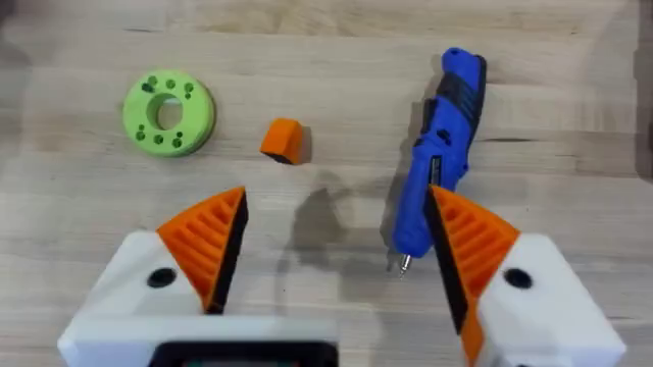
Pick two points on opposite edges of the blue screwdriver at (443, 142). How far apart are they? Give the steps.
Real size ~ 19.9 cm
Edge pixels: (413, 256), (468, 52)
Size in pixels = sqrt((468 - 413)**2 + (256 - 52)**2) = 211 px
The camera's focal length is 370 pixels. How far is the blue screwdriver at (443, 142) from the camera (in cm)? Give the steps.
Depth = focal length * real size / size in pixels = 370 * 19.9 / 211 = 34.9 cm
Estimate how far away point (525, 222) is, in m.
0.38
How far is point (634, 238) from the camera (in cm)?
37.1
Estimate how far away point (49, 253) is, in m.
0.39
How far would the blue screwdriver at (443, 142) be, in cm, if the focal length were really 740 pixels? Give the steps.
Depth = focal length * real size / size in pixels = 740 * 19.9 / 211 = 69.8 cm
